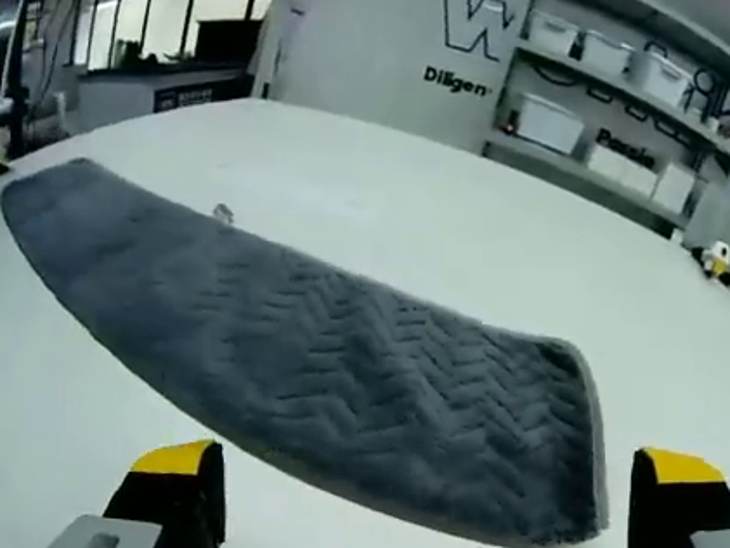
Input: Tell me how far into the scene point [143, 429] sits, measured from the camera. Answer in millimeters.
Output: Maybe 167 millimeters.
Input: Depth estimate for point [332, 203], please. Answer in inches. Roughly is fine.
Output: I'd estimate 18 inches.
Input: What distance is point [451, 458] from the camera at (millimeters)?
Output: 177 millimeters from the camera.
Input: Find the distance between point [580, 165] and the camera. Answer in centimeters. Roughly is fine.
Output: Roughly 176 centimeters.
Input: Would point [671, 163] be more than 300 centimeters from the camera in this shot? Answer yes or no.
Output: No
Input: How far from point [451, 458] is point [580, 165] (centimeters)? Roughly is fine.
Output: 210 centimeters
